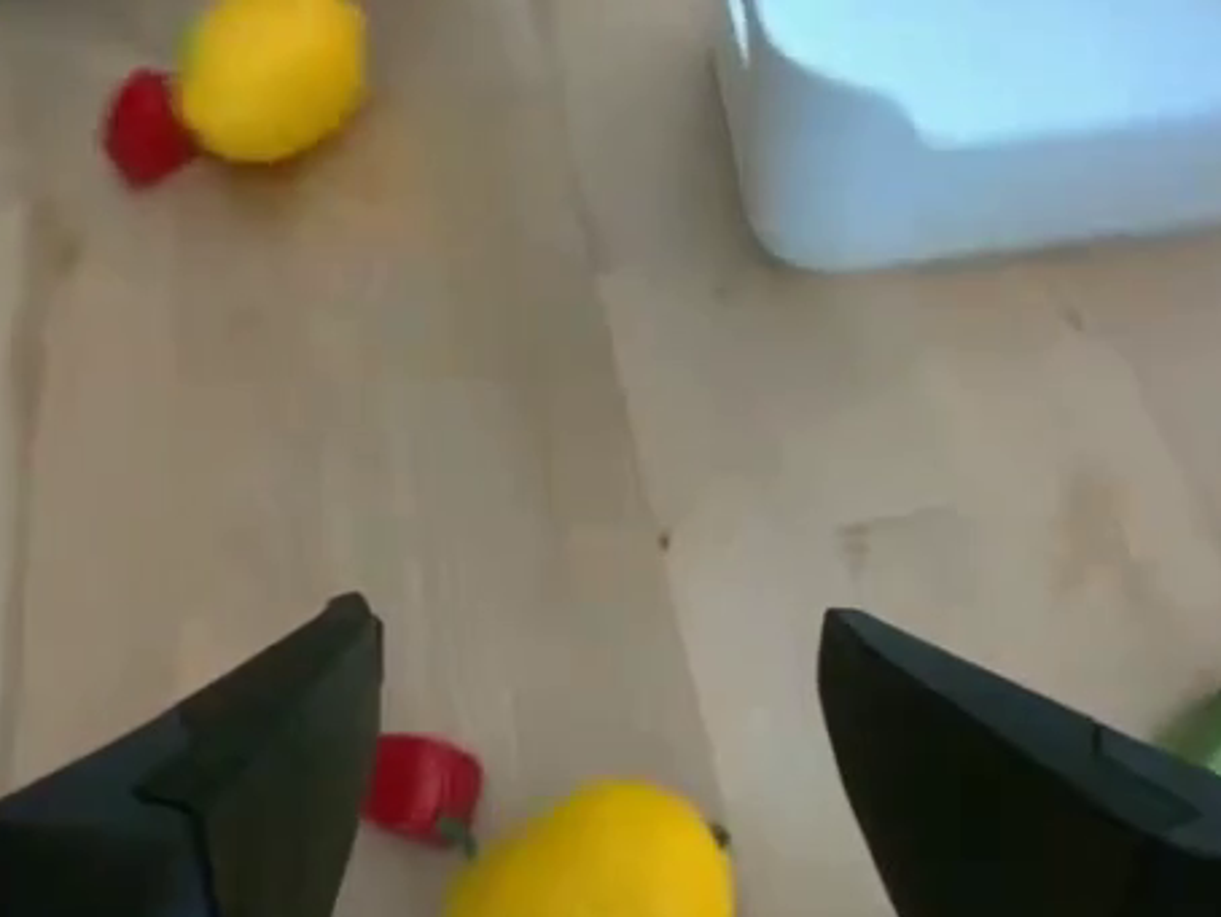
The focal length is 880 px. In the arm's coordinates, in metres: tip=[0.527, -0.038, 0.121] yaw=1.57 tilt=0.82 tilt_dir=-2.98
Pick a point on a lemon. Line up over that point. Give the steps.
Lemon: at (593, 875)
Going straight down, the gripper lands at: (657, 769)
Gap right in the image ≈ -0.012 m
Gap up in the image ≈ -0.025 m
Image right, in the arm's axes = (cos(yaw), sin(yaw)) = (cos(1.57), sin(1.57)) = (0.001, 1.000)
Image up, in the arm's axes = (-sin(yaw), cos(yaw)) = (-1.000, 0.001)
Move = gap right × image right + gap up × image up = -0.012 × (0.001, 1.000) + (-0.025) × (-1.000, 0.001) = (0.025, -0.012) m
Goal = tip + move = (0.527, -0.038) + (0.025, -0.012) = (0.552, -0.050) m
Distance to move = √(0.025² + (-0.012)²) = 0.028 m
Already lined up (within 0.02 m)? 0.028 ≥ 0.02, so no
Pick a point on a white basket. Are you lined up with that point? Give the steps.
White basket: at (958, 200)
Going straight down, the gripper lands at: (657, 769)
Gap right in the image ≈ 0.090 m
Gap up in the image ≈ 0.140 m
Image right, in the arm's axes = (cos(yaw), sin(yaw)) = (cos(1.57), sin(1.57)) = (0.001, 1.000)
Image up, in the arm's axes = (-sin(yaw), cos(yaw)) = (-1.000, 0.001)
Move = gap right × image right + gap up × image up = 0.090 × (0.001, 1.000) + 0.140 × (-1.000, 0.001) = (-0.140, 0.090) m
Goal = tip + move = (0.527, -0.038) + (-0.140, 0.090) = (0.387, 0.052) m
Distance to move = √((-0.140)² + 0.090²) = 0.166 m
Lined up (within 0.02 m)? 0.166 ≥ 0.02, so no
